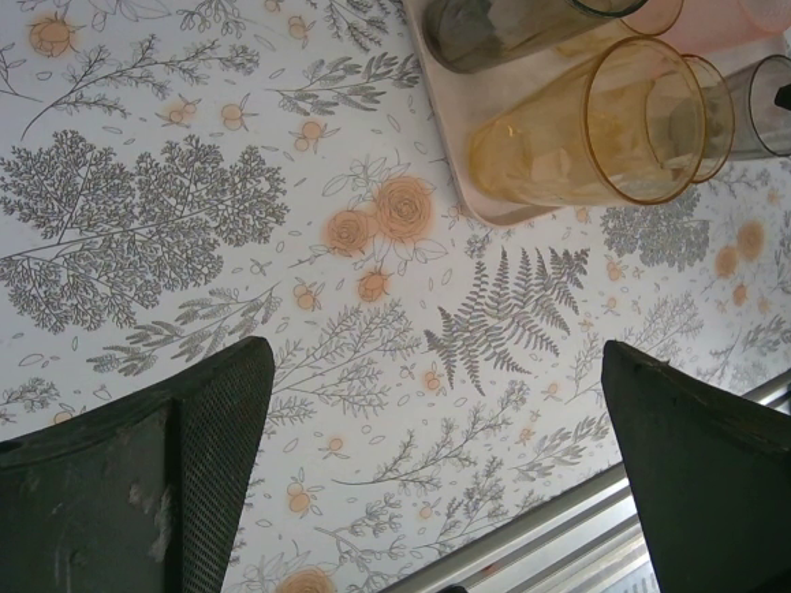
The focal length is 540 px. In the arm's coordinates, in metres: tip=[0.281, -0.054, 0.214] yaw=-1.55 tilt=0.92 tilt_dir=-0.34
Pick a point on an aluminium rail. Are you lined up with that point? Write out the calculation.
Aluminium rail: pixel (573, 514)
Spot straight below the gripper: (301, 302)
Offset right in the picture ≈ 0.224 m
Offset up in the picture ≈ -0.186 m
Picture right, in the arm's axes = (cos(yaw), sin(yaw)) = (cos(-1.55), sin(-1.55)) = (0.021, -1.000)
Picture up, in the arm's axes = (-sin(yaw), cos(yaw)) = (1.000, 0.021)
Move = offset right * picture right + offset up * picture up = 0.224 * (0.021, -1.000) + (-0.186) * (1.000, 0.021) = (-0.181, -0.228) m
Target = tip + move = (0.281, -0.054) + (-0.181, -0.228) = (0.100, -0.282) m
Distance to move = sqrt((-0.181)^2 + (-0.228)^2) = 0.291 m
Lined up (within 0.02 m)? 0.291 >= 0.02, so no
